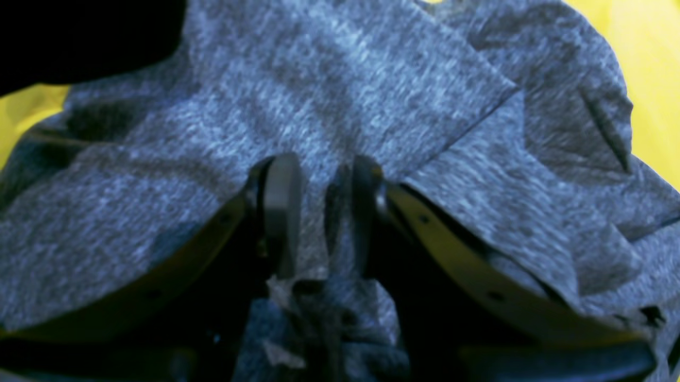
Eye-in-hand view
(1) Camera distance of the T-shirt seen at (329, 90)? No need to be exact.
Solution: Its depth is about 12 centimeters.
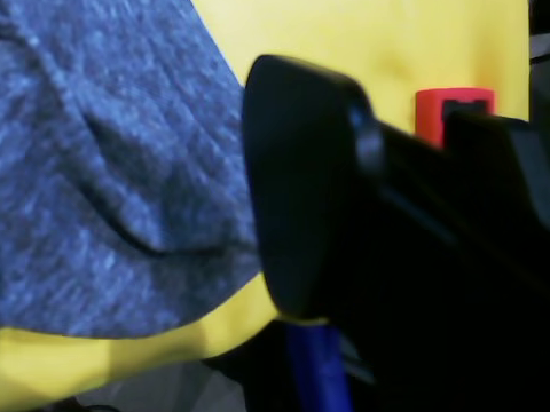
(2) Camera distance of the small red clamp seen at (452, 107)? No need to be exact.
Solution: Its depth is about 22 centimeters.
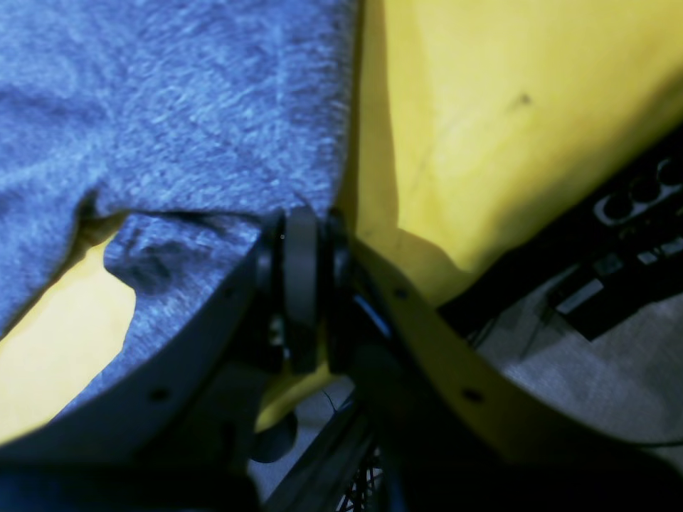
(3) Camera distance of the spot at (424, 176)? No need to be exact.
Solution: Its depth is about 12 centimeters.
